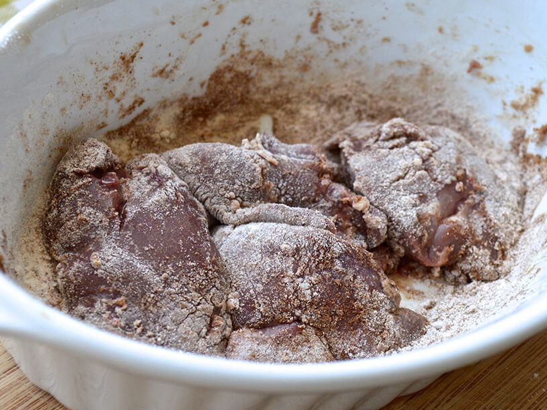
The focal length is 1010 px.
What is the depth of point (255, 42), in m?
0.347
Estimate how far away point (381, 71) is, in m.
0.359
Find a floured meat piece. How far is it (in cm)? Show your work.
Location: (274, 187)
Endpoints: (163, 154), (386, 219)
Size in the image = sqrt((386 - 163)**2 + (219 - 154)**2) = 232 px
True size ~ 7.3 cm
Distance = focal length * true size / size in the image = 1010 * 7.3 / 232 = 31.8 cm
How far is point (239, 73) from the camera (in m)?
0.353
